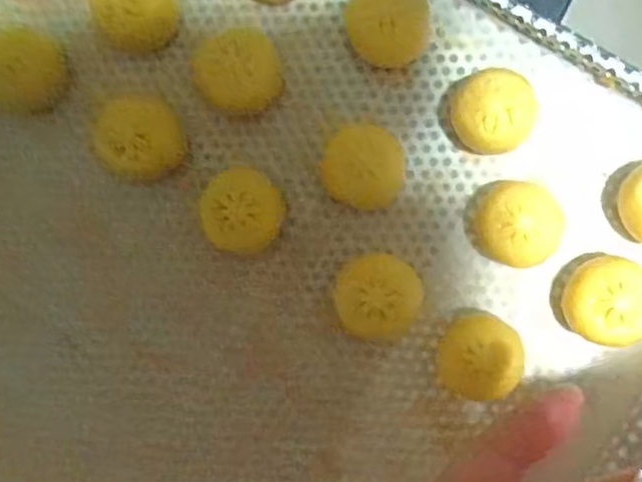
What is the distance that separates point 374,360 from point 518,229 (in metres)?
0.068

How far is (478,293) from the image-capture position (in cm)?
23.5

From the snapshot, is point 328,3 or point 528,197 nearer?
point 528,197

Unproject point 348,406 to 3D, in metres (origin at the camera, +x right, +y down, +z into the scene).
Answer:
(0.010, 0.058, 0.241)

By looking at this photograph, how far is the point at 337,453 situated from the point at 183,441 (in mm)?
57

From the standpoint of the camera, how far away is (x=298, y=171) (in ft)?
0.803

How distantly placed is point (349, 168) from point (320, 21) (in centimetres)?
5.9

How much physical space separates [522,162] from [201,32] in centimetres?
12.3

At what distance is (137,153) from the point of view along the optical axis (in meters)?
0.230

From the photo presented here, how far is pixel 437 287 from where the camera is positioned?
9.33 inches

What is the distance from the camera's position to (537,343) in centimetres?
23.3

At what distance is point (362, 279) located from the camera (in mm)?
216

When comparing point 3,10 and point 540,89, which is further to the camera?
point 3,10

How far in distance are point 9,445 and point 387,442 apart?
0.146 metres

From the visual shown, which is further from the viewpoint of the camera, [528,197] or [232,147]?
[232,147]

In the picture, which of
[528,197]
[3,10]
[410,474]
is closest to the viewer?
[528,197]

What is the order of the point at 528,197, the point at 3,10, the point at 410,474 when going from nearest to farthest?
1. the point at 528,197
2. the point at 410,474
3. the point at 3,10

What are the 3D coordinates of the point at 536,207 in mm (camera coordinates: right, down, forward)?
(68, -11, 213)

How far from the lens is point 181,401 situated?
25.3 centimetres

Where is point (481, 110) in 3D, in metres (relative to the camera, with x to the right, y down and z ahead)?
(0.050, -0.040, 0.210)

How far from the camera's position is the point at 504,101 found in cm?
20.8

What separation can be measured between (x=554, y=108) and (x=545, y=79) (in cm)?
1.0

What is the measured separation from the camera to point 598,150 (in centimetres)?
22.8
